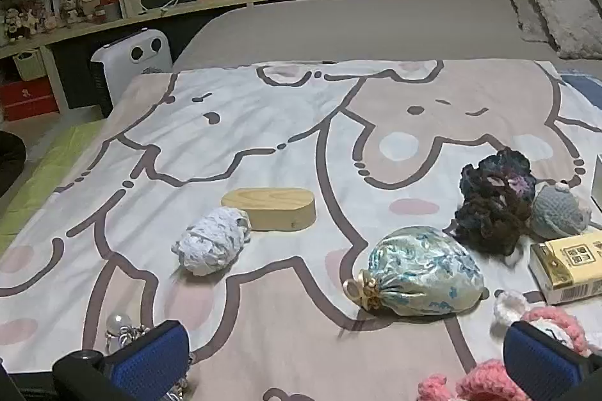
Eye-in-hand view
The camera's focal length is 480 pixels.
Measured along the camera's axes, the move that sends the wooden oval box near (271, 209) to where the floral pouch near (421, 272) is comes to 12 centimetres right, 5 centimetres down and 9 centimetres back.
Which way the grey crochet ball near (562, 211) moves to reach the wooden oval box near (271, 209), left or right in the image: left.
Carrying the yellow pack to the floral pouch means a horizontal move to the left in the frame.
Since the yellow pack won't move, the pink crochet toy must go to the right in the image to meet it.
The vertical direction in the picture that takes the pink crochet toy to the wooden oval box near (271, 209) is up.
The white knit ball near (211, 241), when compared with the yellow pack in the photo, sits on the left.
